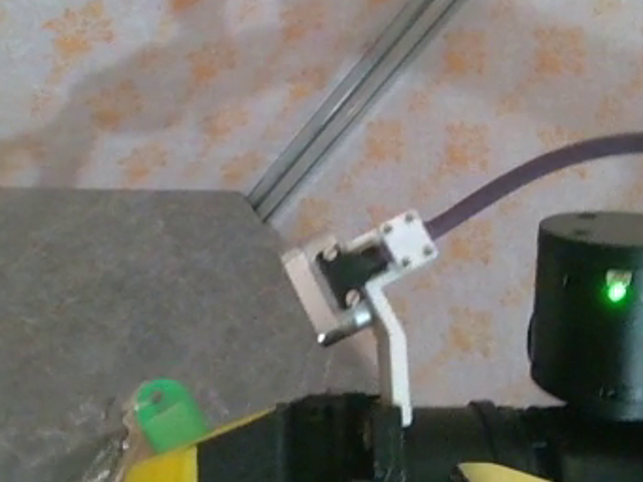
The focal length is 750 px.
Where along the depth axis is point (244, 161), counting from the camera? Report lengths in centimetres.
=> About 83.1 cm.
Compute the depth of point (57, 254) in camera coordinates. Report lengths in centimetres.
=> Close to 59.9 cm.
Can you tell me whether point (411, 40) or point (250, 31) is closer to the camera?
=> That's point (250, 31).
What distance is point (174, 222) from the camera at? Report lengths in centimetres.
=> About 74.0 cm from the camera.
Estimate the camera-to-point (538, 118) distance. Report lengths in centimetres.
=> About 73.7 cm from the camera.
